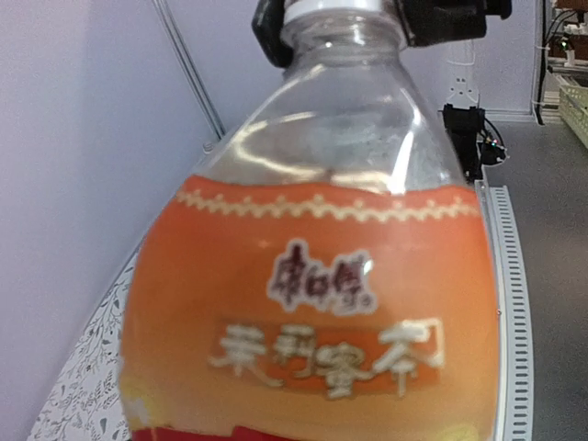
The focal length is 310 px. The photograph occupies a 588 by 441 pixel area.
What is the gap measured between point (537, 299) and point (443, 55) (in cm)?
62.3

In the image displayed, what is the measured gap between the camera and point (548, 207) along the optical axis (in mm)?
460

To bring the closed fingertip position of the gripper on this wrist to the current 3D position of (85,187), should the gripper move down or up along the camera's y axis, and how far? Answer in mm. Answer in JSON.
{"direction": "up", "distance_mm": 120}

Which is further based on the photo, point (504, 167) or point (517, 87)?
point (517, 87)

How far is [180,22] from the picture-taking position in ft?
2.657

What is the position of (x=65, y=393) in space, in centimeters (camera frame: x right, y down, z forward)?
(-47.0, 36.9, 46.3)

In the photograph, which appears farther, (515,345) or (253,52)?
(253,52)

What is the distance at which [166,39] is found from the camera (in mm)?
817

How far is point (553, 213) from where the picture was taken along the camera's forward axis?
447 millimetres

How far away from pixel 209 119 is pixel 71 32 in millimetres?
572

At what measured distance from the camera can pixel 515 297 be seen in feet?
1.238

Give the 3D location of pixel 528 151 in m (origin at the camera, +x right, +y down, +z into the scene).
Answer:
(0.554, -0.153, 0.577)

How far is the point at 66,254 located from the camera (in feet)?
1.898

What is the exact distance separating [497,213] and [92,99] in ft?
3.000

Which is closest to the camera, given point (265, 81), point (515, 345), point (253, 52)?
point (515, 345)

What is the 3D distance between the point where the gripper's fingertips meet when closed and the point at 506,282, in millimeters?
455

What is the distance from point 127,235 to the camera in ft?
2.434

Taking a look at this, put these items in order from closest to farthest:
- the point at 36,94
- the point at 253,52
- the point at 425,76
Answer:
the point at 36,94, the point at 425,76, the point at 253,52

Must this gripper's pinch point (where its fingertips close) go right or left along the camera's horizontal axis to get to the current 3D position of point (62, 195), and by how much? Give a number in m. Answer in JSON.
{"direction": "left", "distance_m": 0.509}

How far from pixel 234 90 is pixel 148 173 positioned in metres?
0.388

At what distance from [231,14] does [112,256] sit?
736 mm

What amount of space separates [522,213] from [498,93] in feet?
1.329

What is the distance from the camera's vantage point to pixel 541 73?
572 millimetres

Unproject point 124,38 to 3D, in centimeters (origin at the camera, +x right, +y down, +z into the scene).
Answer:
(-45.3, -48.5, 67.4)

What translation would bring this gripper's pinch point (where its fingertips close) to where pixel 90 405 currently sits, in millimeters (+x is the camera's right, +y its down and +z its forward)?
(-382, 307, 342)

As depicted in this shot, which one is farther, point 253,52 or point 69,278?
point 253,52

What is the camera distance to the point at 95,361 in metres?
0.509
